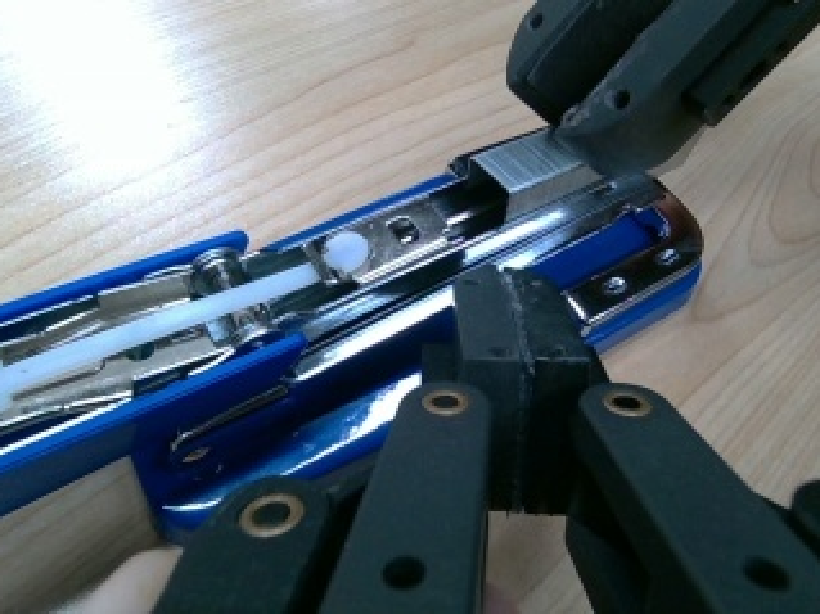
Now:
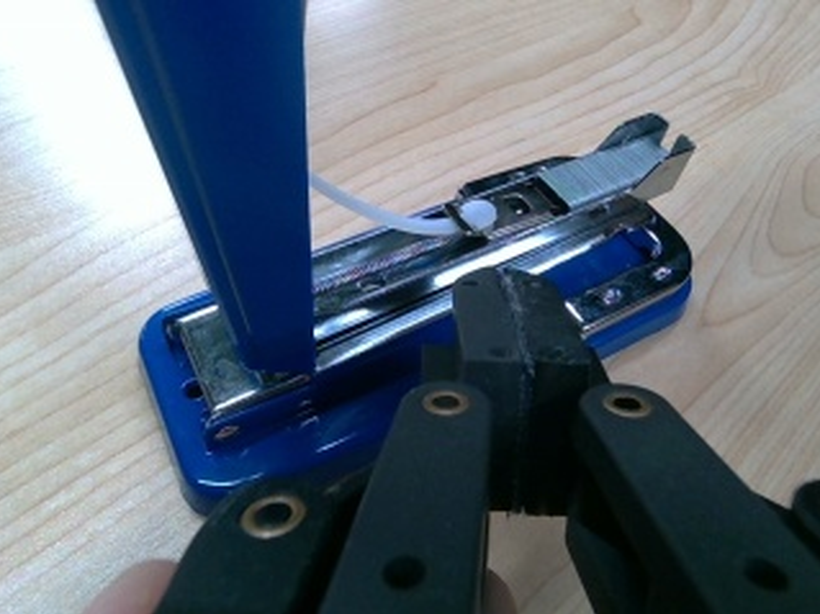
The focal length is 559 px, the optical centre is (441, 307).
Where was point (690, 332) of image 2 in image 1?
[679, 328]
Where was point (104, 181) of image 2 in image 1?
[32, 148]
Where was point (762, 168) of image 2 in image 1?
[767, 143]
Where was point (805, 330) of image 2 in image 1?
[805, 326]
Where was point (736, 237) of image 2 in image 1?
[735, 221]
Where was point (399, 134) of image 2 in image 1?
[369, 100]
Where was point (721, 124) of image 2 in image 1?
hidden
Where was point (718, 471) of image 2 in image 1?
on the gripper
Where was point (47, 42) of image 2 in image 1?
out of view
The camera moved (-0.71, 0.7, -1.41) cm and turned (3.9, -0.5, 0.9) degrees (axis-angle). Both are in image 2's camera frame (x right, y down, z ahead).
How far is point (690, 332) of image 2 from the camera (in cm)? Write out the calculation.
Match in image 1: (679, 328)
Lens distortion: small
With the camera's turn undone = (679, 328) rotated by (-3.9, 0.5, -0.9) degrees = (687, 363)
Disparity in y = 363 - 332 = 31 px
Pixels from centre = 363 - 307 = 56 px
Depth = (focal length * move down - pixels from centre * move ahead) / disparity = (559 * 0.7 - 56 * (-1.41)) / 31 = (391.3 - (-78.96)) / 31 = 470.26 / 31 = 15.2 cm
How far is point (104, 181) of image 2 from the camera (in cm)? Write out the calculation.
Match in image 1: (32, 148)
Lens distortion: small
With the camera's turn undone = (32, 148) rotated by (-3.9, 0.5, -0.9) degrees = (44, 195)
Disparity in x = 44 - 104 = -60 px
Pixels from centre = 44 - 441 = -397 px
Depth = (focal length * move right - pixels from centre * move ahead) / disparity = (559 * (-0.71) - (-397) * (-1.41)) / (-60) = (-396.89 - 559.77) / (-60) = -956.66 / (-60) = 15.9 cm
